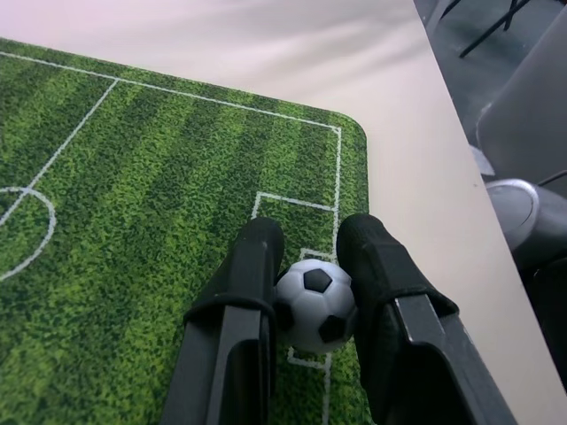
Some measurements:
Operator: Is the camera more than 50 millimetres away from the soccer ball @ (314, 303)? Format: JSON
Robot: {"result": true}
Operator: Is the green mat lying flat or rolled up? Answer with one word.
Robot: Flat
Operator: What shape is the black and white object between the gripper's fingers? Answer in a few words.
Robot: Round, like a sphere
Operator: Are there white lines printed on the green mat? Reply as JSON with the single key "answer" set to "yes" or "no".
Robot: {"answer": "yes"}
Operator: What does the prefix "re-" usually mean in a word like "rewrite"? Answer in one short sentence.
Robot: It usually means "again".
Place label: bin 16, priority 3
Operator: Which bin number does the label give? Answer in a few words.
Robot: Bin 16
